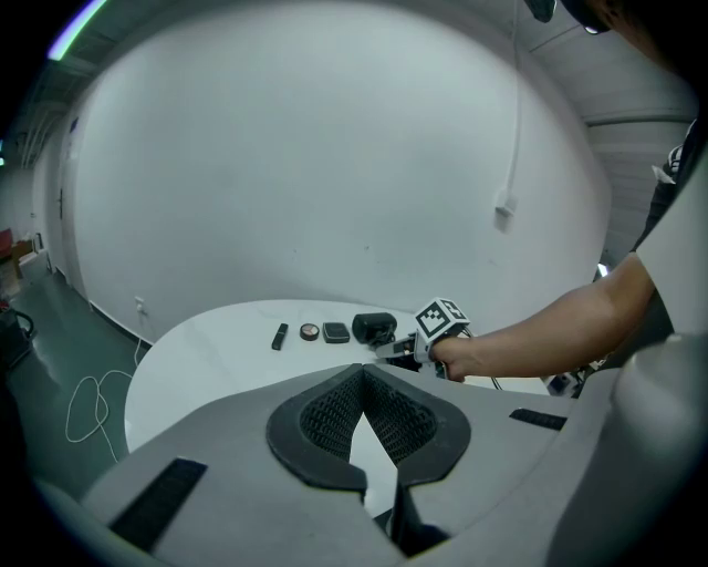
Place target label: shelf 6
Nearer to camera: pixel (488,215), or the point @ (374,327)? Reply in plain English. Looks like the point @ (374,327).
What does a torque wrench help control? A torque wrench helps control how tightly a bolt or nut is turned.
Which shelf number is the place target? The place target is shelf 6.
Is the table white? Yes, the table has a white top.
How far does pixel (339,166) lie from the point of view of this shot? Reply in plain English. 18.4 inches or so.
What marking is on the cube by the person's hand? The cube has black-and-white square marker patterns on its faces.
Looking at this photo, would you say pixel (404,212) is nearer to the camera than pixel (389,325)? Nope.
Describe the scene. A white table with rounded edges stands against a plain, pale wall, with a few small dark objects on it. A person's arm reaches in from the right, holding a device with a patterned cube on top. Grey gripper jaws with dark textured pads fill the foreground.
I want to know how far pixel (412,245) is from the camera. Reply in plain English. Looks like 22.9 inches.
